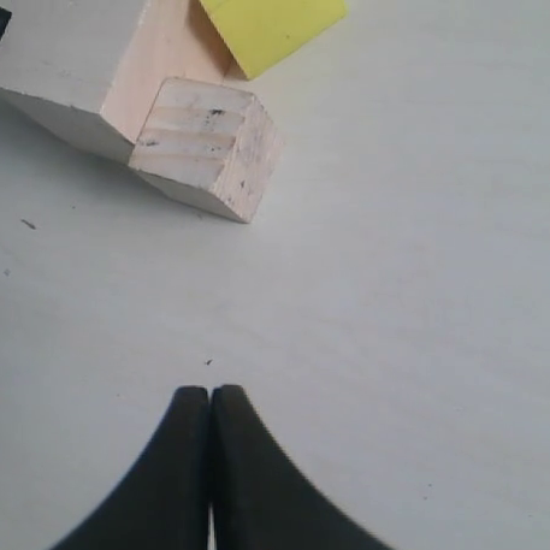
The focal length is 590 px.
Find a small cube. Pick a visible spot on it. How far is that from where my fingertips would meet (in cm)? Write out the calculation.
Where the fingertips would meet: at (210, 432), depth ≈ 12.0 cm
Small cube: at (208, 147), depth ≈ 26.9 cm
Forward = object depth − fingertip depth = 26.9 − 12.0 = 14.9 cm
Right of the fingertips ≈ 0.1 cm
Down from the fingertips ≈ -8.7 cm
Total distance = √(forward² + right² + down²) = √(14.9² + 0.1² + (-8.7)²) = 17.3 cm
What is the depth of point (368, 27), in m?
0.310
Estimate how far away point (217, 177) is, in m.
0.265
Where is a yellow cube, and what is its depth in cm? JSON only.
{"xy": [261, 30], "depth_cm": 30.2}
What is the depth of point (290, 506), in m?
0.075
